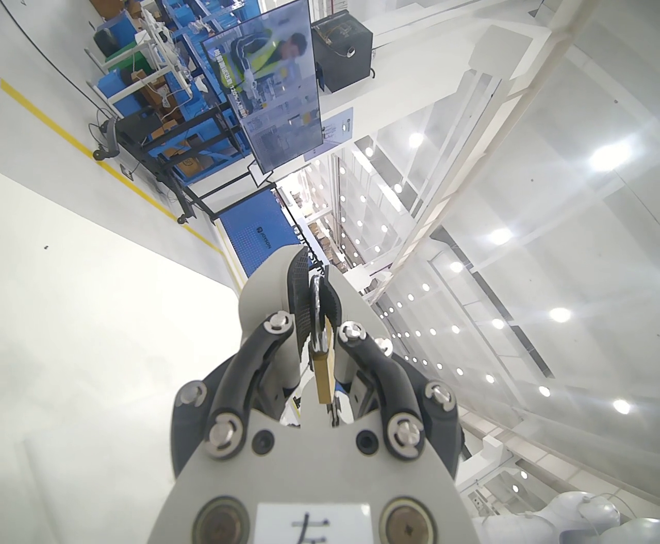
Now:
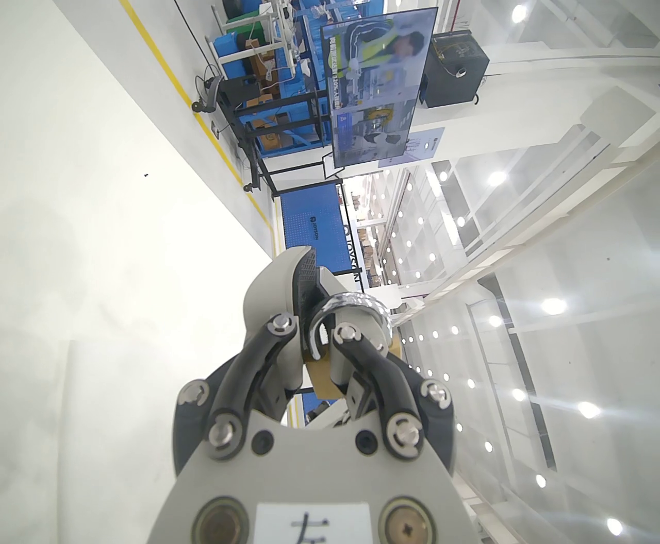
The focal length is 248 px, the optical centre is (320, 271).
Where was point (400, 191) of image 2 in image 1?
[336, 177]
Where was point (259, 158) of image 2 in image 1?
[183, 186]
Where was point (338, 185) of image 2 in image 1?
[273, 190]
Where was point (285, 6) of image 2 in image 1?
[161, 30]
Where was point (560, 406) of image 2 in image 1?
[535, 320]
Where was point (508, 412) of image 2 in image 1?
[494, 342]
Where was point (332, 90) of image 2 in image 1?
[234, 100]
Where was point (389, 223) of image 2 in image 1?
[335, 210]
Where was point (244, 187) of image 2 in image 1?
[178, 220]
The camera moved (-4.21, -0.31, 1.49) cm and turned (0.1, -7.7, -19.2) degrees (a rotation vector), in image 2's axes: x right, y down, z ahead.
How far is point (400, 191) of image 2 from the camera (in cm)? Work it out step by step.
Same point in image 1: (336, 177)
Lens distortion: small
With the camera's turn undone = (336, 177) rotated by (-0.1, 7.7, 19.2) degrees = (400, 191)
Parallax in x = 400 − 400 = 0 px, too small to triangulate
Depth ≈ 883.6 cm
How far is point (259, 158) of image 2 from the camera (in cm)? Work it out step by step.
Same point in image 1: (183, 186)
Lens distortion: small
With the camera's turn undone = (183, 186) rotated by (-0.1, 7.7, 19.2) degrees = (256, 158)
Parallax in x = 256 − 259 = -3 px, too small to triangulate
Depth ≈ 284.0 cm
